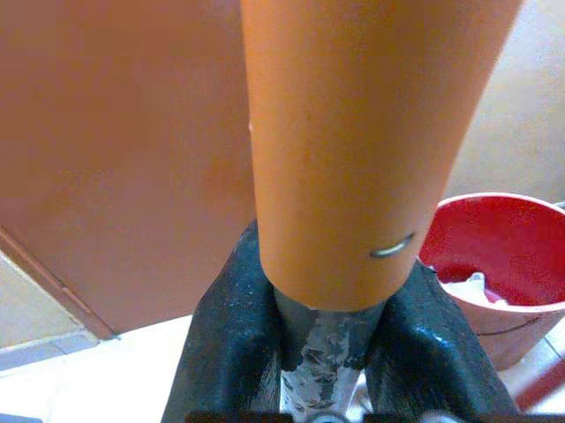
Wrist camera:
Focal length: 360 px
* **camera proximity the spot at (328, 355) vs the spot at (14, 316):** spot at (328, 355)
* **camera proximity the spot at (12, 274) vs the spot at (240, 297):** spot at (240, 297)
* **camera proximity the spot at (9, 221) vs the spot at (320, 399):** spot at (320, 399)
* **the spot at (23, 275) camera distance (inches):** 29.4
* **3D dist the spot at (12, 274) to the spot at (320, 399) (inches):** 34.8
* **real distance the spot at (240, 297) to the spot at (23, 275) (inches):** 34.8
